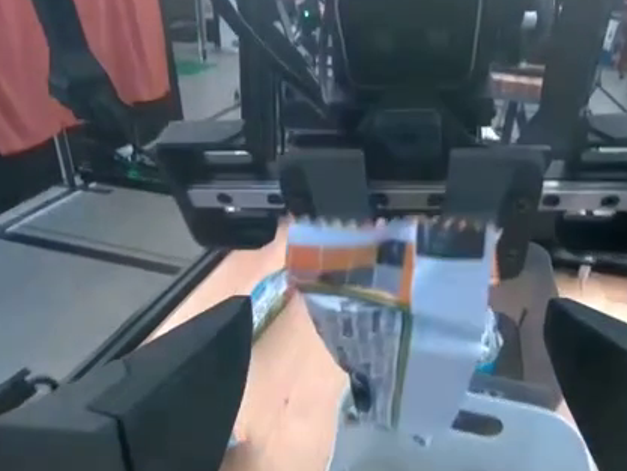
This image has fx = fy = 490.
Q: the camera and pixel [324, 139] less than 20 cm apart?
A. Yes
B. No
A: A.
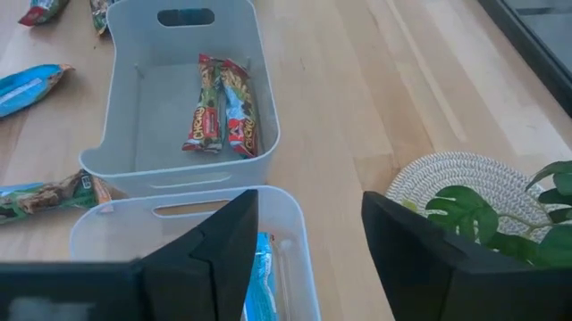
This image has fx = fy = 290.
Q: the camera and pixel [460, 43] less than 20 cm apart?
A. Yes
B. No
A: B.
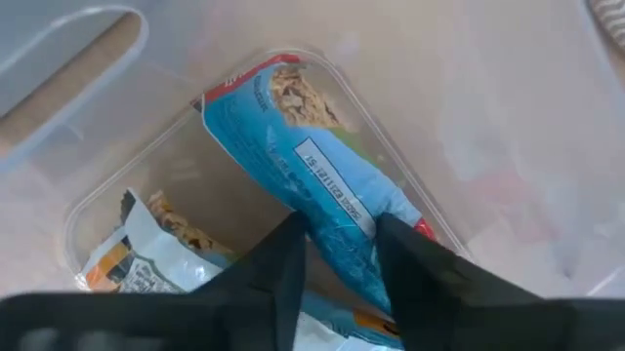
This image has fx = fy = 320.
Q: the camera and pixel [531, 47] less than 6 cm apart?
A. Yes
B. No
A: B.
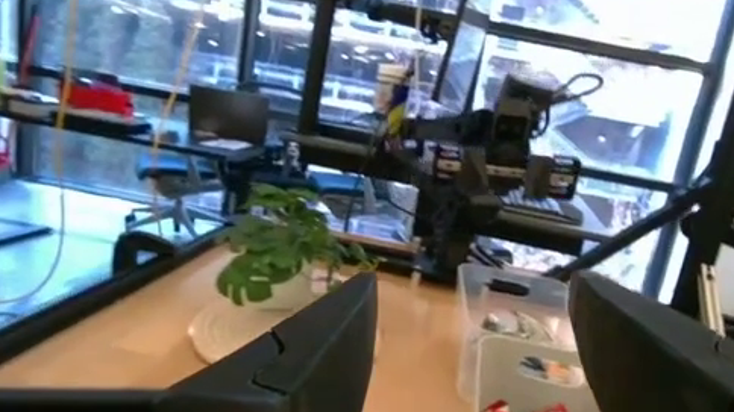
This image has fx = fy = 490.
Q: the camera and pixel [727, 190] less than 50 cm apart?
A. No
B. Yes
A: A.
